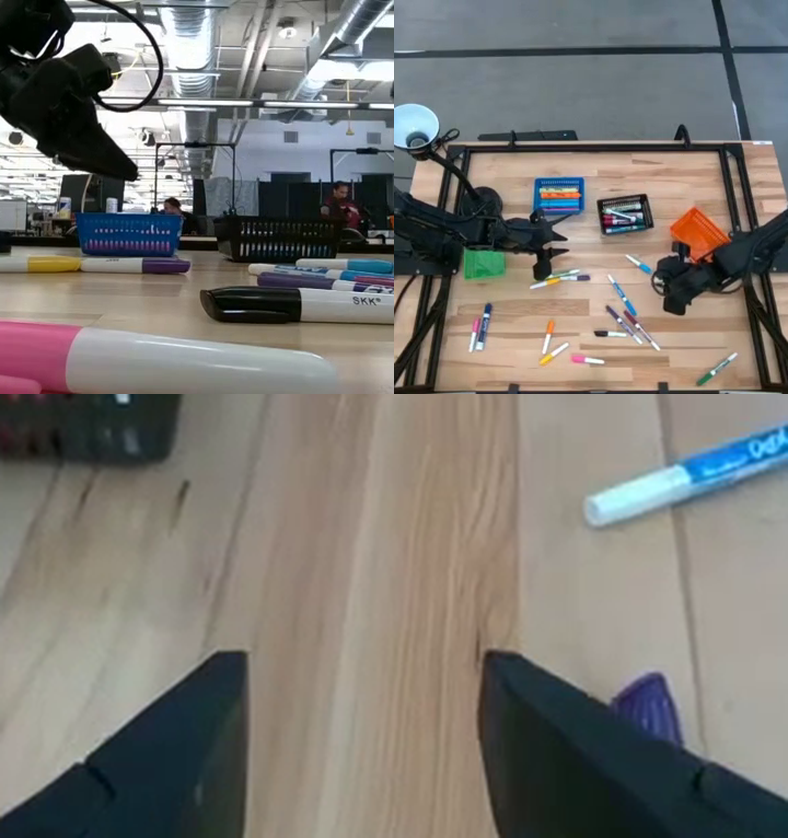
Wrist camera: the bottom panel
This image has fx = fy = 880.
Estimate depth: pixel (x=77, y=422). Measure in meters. It's 0.214 meters away.
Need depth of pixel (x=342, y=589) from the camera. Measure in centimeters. Around 22.8 centimeters.
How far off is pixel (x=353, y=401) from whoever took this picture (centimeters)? Estimated at 26.6 centimeters.
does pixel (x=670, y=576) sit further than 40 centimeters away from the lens No.
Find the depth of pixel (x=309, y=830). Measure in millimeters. Estimated at 193 millimeters.
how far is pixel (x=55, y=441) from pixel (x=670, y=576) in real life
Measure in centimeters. That's roughly 16.8 centimeters.
